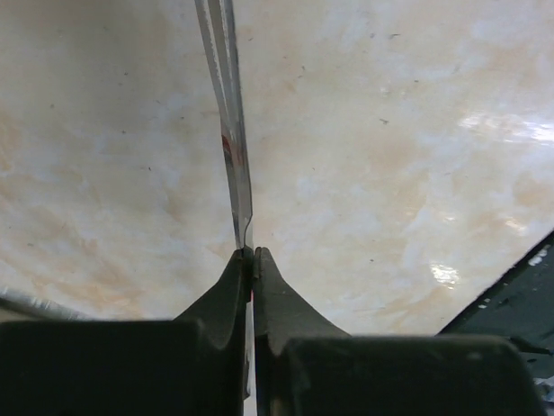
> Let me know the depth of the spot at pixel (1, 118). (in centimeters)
12.7
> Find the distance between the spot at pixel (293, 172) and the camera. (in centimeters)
15.5
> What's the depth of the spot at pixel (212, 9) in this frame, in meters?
0.110
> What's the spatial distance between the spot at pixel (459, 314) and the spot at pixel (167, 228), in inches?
7.4
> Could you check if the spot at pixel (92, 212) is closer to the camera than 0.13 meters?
no
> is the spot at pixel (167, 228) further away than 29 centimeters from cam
no
